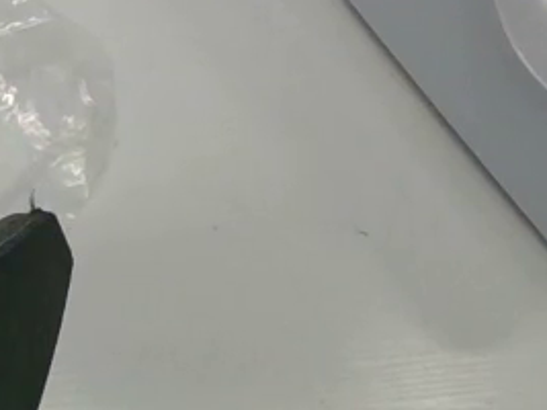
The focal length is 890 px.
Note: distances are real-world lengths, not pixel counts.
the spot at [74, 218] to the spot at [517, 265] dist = 11 inches.
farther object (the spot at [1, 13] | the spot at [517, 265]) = The spot at [517, 265].
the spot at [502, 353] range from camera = 21 inches.
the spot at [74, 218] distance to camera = 18 inches.
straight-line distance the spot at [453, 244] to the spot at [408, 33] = 5 inches.
